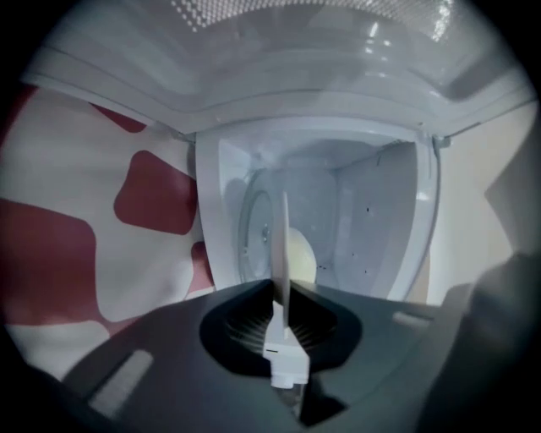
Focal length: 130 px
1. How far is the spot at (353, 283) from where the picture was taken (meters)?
Maybe 0.233 m.
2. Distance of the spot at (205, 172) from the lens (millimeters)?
It's about 111 mm away.
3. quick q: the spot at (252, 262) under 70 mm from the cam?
no
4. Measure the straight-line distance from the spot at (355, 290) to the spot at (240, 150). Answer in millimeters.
I'd say 326 mm.
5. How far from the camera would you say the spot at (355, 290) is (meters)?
Maybe 0.220 m.
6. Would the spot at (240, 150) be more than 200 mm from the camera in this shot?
no
